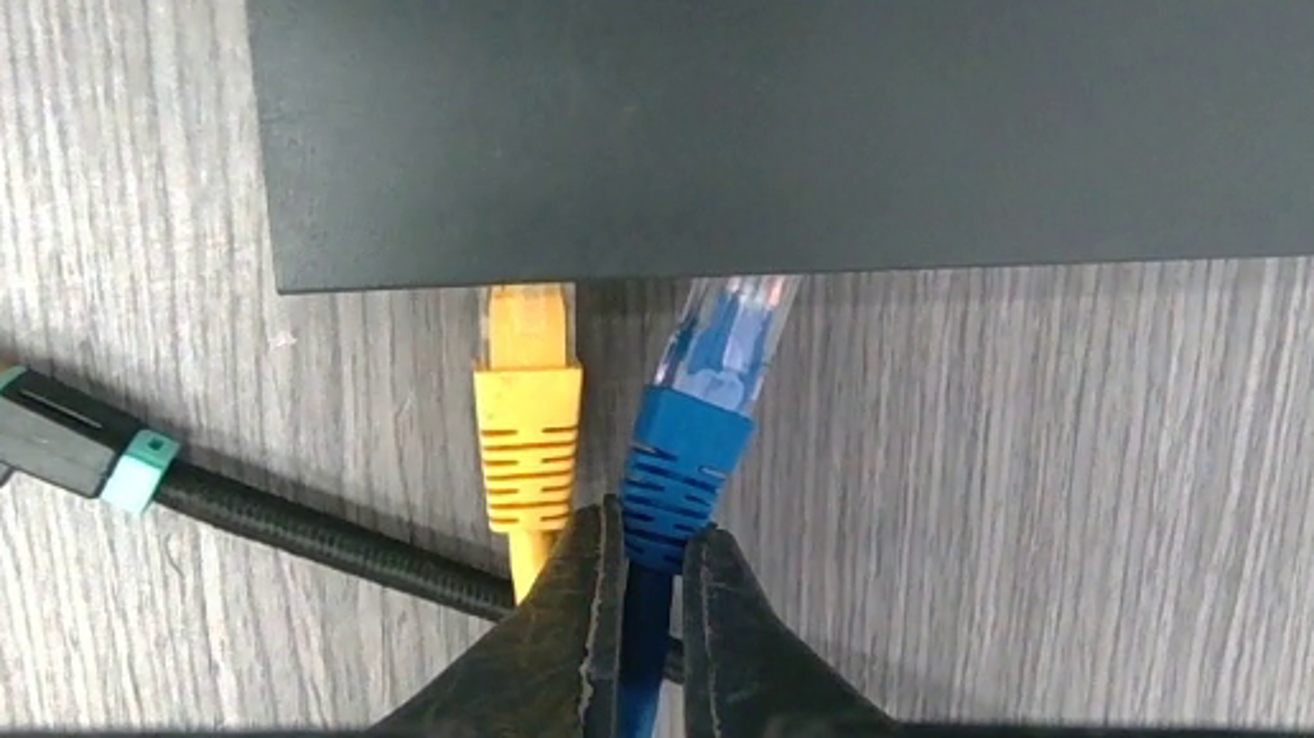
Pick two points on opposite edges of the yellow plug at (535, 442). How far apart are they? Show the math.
True size ≈ 1.2 cm
Edge pixels: (480, 442), (576, 442)
Apparent size = 576 − 480 = 96 px
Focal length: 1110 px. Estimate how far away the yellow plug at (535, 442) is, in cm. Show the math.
Distance from the camera = focal length × true size / apparent size = 1110 × 1.2 / 96 = 13.9 cm
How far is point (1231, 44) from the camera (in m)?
0.136
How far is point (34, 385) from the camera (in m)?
0.134
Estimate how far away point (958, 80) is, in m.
0.130
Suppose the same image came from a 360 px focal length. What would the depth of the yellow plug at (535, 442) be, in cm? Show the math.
Distance from the camera = focal length × true size / apparent size = 360 × 1.2 / 96 = 4.5 cm
